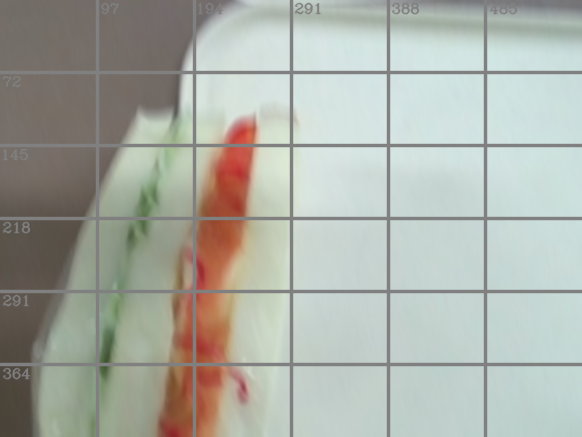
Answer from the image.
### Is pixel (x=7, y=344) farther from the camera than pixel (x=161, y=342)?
Yep

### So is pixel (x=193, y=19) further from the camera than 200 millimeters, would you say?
Yep

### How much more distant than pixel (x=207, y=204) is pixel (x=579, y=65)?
~143 millimeters

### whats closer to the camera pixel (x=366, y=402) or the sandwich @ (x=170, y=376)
The sandwich @ (x=170, y=376)

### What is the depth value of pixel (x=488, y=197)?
~289 millimeters

